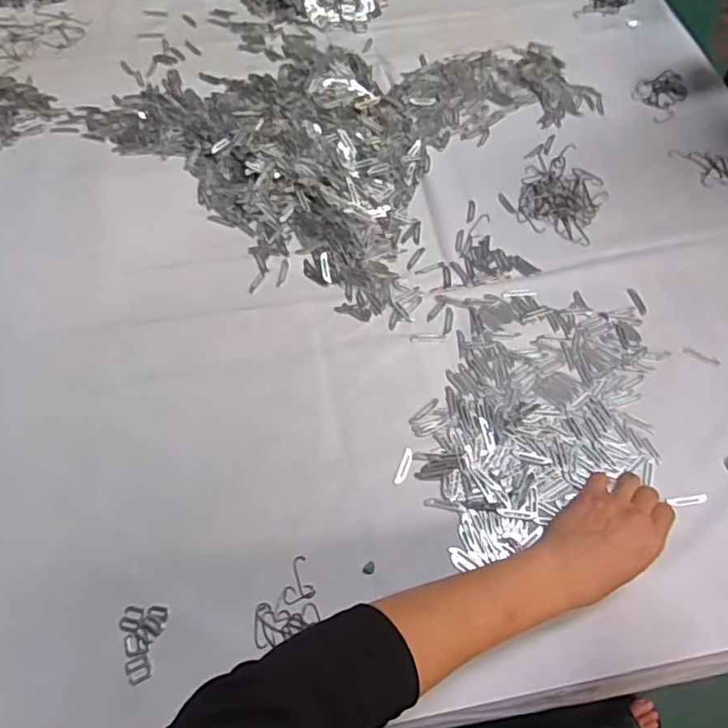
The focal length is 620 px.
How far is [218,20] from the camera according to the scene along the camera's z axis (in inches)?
34.47

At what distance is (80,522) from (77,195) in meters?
0.380

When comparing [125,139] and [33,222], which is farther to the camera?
[125,139]

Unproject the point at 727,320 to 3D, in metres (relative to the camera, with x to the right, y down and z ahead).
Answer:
(0.356, -0.041, 0.591)

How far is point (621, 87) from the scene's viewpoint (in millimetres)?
769

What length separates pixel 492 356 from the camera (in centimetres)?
58.1

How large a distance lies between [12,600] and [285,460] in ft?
0.783

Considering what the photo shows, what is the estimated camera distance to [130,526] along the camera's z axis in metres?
0.507

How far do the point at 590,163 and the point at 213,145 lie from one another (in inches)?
16.77

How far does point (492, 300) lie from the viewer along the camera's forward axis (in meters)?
0.617

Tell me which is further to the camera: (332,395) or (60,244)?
(60,244)

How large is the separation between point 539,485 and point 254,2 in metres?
0.754

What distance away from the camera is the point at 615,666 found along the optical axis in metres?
0.441

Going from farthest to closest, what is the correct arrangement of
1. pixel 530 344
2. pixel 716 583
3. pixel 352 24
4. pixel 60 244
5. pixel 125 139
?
pixel 352 24 > pixel 125 139 > pixel 60 244 > pixel 530 344 > pixel 716 583

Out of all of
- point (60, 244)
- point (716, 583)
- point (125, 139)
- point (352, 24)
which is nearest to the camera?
point (716, 583)

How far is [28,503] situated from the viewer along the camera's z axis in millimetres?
526

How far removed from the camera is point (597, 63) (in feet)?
2.607

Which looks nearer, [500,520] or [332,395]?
[500,520]

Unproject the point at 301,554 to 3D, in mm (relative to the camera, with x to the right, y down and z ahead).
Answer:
(-50, 156, 490)

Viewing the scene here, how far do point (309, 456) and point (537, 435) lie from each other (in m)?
0.202

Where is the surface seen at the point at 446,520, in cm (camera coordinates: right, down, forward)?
(6.9, 13.2, 50.1)

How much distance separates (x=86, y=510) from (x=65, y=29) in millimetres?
680

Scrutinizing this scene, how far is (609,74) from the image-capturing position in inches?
30.81
